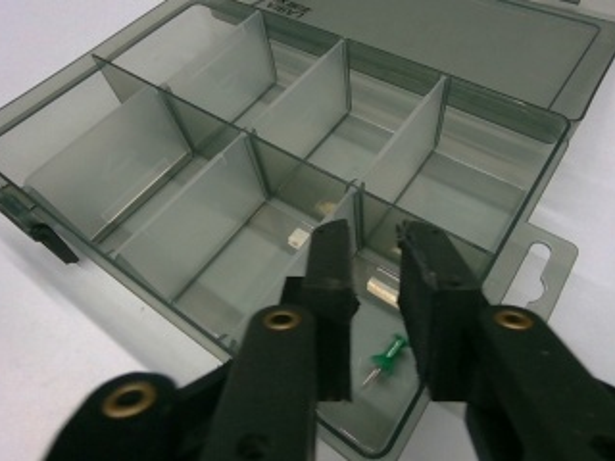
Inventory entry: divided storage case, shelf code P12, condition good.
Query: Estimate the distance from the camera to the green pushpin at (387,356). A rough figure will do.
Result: Depth: 141 mm.
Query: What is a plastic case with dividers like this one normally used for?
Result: It is used for storing and sorting small items in separate compartments.
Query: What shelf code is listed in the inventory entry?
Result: P12
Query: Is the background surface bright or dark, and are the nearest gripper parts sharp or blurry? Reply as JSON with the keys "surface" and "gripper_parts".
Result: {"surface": "bright", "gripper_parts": "blurry"}
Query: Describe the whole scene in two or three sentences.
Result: An open, see-through grey plastic case with dividers rests on a white surface. A few small items, including a green pin, lie in its compartments. Dark gripper fingers reach in from the bottom of the view.
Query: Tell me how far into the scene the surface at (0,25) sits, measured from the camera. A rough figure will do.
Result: Approximately 297 mm.
